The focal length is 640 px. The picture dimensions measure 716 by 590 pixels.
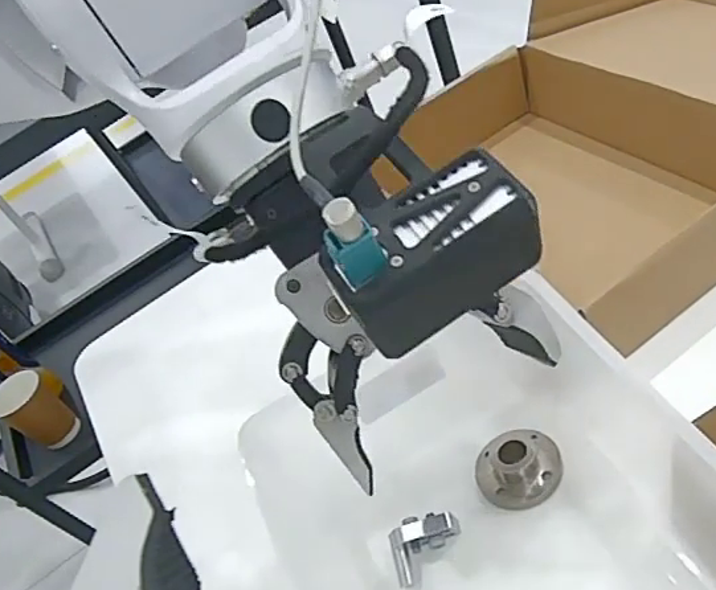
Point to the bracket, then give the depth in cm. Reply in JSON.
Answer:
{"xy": [414, 533], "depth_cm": 36.0}

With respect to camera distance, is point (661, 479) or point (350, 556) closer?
point (661, 479)

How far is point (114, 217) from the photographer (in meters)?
2.46

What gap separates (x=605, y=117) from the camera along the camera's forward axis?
0.56 meters

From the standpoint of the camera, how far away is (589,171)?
551 millimetres

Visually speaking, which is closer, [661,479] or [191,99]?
[191,99]

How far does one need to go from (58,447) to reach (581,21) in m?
0.91

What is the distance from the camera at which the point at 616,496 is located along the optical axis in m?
0.34

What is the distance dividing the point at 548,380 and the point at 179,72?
0.27 m

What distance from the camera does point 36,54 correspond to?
0.30 meters

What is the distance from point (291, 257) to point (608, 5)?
0.52m

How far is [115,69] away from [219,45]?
0.132ft

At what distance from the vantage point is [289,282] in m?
0.30

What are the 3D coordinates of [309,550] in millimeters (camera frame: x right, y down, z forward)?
(-34, 162, 397)

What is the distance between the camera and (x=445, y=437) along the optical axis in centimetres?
41.6

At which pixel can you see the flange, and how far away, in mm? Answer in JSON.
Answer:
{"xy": [518, 472], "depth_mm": 360}

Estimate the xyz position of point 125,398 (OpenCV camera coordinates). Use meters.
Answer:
(-0.196, 0.093, 0.583)

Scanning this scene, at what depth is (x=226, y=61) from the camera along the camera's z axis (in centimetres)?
29.5

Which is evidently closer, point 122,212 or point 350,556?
point 350,556
